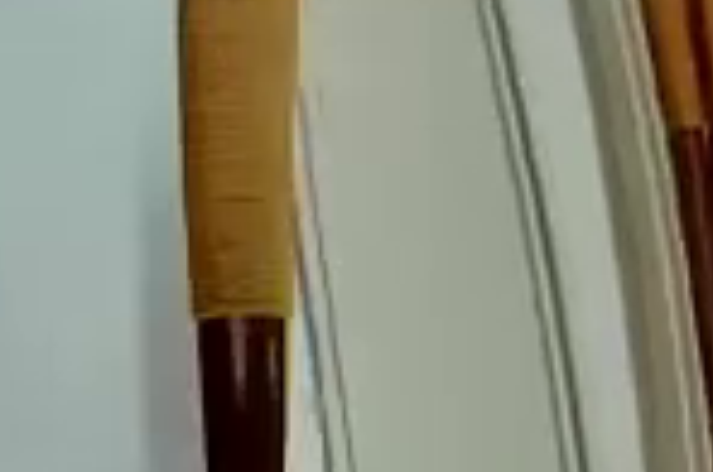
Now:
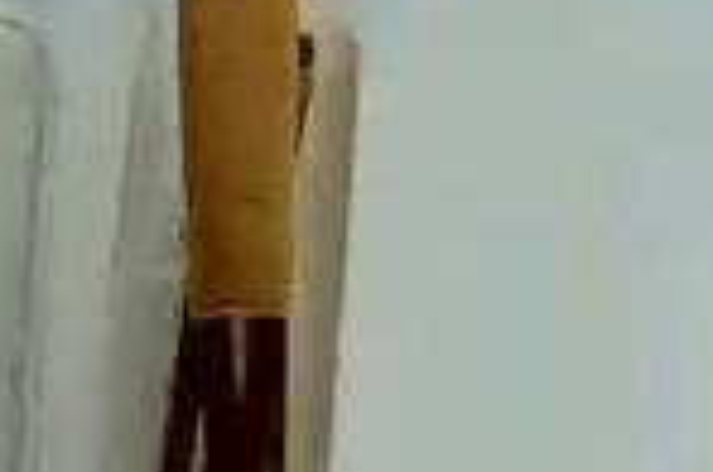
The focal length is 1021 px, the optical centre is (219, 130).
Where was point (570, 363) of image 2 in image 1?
out of view
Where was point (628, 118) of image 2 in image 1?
out of view
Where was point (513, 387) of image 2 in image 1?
out of view
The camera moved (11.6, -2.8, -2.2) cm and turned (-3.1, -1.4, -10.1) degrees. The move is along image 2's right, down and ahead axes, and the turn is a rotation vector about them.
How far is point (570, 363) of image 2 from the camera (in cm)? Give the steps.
In image 1: out of view, so can't triangulate
Estimated depth ≈ 24.9 cm
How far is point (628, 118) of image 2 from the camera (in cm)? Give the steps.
In image 1: out of view, so can't triangulate
Estimated depth ≈ 26.8 cm
